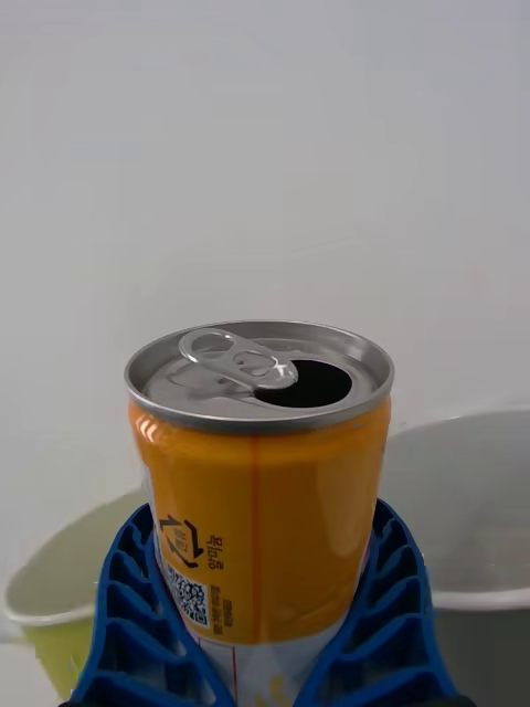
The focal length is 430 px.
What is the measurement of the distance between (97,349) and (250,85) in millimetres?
282

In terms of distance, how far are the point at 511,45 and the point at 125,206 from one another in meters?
0.320

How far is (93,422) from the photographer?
1.536 ft

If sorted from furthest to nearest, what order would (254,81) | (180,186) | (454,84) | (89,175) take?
(89,175)
(180,186)
(254,81)
(454,84)

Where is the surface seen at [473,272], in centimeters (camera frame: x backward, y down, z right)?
(-31.2, -6.0, 15.2)

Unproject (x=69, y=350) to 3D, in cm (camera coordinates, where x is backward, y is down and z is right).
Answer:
(-45.7, -0.4, -20.6)

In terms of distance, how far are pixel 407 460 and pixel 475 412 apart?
0.207 ft

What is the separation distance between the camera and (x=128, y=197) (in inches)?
15.61

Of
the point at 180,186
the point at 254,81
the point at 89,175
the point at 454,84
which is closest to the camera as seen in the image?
the point at 454,84

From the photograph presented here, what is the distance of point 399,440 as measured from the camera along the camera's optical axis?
1.116 ft

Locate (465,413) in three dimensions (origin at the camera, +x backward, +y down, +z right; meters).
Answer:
(-0.335, 0.046, 0.157)

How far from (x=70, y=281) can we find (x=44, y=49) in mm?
213

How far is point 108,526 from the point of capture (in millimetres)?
374

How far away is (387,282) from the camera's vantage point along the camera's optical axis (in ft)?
1.095

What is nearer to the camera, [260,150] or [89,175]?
[260,150]

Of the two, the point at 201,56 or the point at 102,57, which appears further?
the point at 102,57

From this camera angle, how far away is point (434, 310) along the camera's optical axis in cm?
32.6

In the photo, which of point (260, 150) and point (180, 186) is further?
point (180, 186)

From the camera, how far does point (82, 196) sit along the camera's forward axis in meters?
0.413

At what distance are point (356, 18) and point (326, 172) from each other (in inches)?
4.18

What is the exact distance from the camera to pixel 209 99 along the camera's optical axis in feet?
1.170

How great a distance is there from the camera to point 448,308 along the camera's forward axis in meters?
0.323

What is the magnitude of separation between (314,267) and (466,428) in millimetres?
171
